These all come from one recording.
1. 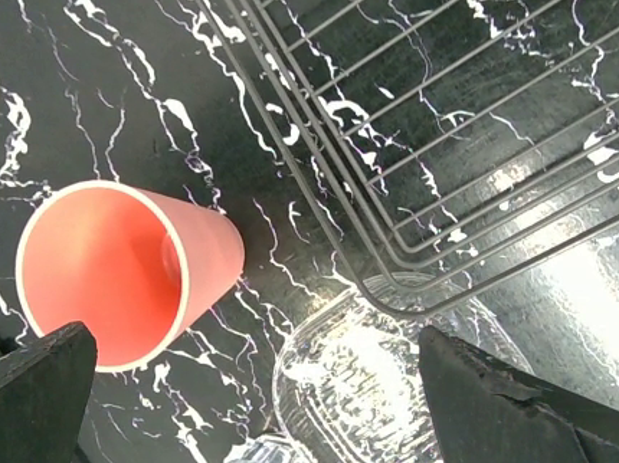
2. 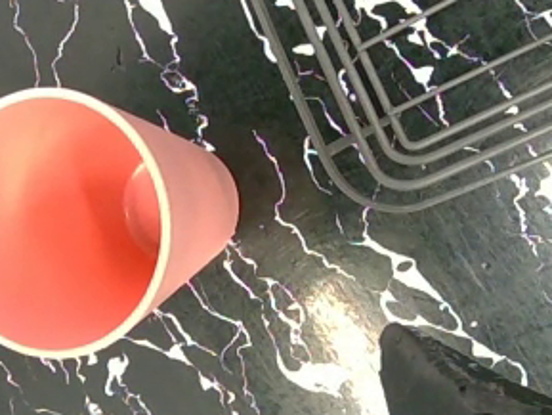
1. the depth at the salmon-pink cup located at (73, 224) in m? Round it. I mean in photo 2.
around 0.32 m
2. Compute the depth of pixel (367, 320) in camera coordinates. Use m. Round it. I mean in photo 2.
around 0.34 m
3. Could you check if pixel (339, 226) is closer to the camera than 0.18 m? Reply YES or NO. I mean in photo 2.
NO
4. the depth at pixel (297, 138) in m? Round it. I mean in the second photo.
around 0.34 m
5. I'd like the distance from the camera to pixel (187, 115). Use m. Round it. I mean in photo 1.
around 0.37 m
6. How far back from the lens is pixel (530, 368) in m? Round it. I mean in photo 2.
around 0.32 m
